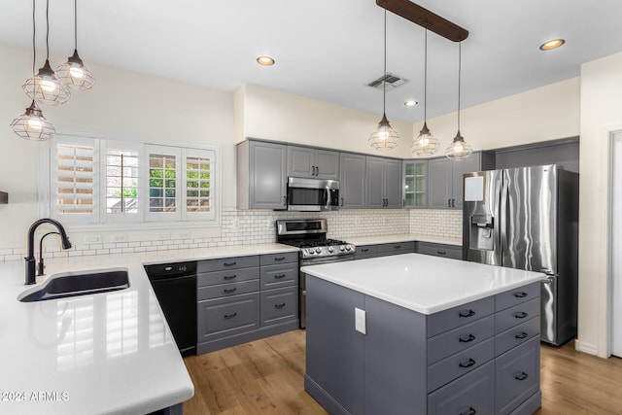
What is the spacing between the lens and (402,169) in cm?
524

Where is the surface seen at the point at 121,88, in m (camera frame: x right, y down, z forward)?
(-2.00, -1.25, 3.30)

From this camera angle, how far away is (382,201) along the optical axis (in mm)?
4945

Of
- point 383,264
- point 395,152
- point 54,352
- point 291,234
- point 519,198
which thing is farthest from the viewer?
point 395,152

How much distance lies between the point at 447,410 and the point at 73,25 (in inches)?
148

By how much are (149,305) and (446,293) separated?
1541mm

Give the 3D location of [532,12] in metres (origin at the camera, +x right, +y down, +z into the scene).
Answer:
(1.63, -1.44, 2.31)

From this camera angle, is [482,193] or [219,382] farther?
[482,193]

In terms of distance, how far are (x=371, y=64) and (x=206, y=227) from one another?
262 cm

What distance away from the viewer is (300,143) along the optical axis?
4.12m

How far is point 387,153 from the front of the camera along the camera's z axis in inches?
197

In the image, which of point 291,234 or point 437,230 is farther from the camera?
point 437,230

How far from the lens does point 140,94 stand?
3.40 m

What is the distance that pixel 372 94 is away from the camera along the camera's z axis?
4055 millimetres

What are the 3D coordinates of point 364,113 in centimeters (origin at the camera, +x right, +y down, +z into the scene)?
(83, -145, 479)

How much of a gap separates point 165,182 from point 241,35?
5.94 feet

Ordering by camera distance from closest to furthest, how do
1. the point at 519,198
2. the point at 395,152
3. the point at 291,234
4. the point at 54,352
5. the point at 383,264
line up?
1. the point at 54,352
2. the point at 383,264
3. the point at 519,198
4. the point at 291,234
5. the point at 395,152

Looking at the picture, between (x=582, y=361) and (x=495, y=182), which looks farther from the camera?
(x=495, y=182)

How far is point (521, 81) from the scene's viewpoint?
3.57 m

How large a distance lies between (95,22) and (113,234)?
194cm

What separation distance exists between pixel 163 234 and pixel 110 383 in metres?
2.89

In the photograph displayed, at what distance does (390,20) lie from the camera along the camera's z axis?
8.01 feet

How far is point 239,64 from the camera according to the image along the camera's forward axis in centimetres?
320
